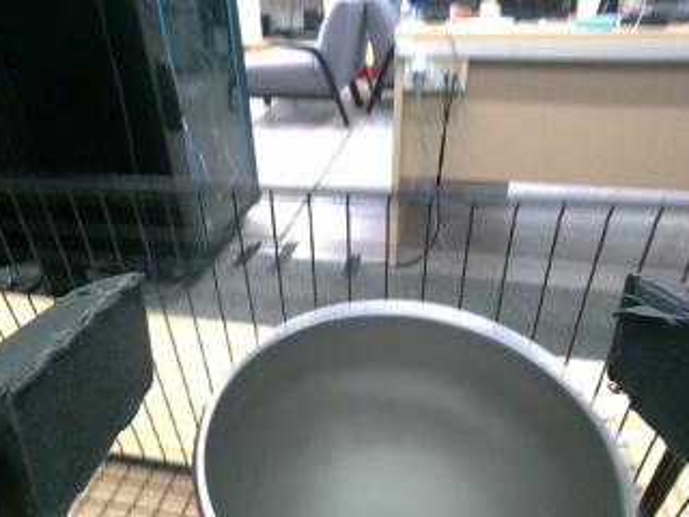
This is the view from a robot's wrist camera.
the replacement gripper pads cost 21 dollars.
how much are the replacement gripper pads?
they cost 21 dollars.
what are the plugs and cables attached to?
the side of the desk
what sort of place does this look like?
an indoor office or lab
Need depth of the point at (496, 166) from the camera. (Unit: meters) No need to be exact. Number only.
1.4
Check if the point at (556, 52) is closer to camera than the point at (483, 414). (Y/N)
N
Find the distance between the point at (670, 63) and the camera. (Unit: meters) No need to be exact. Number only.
1.2
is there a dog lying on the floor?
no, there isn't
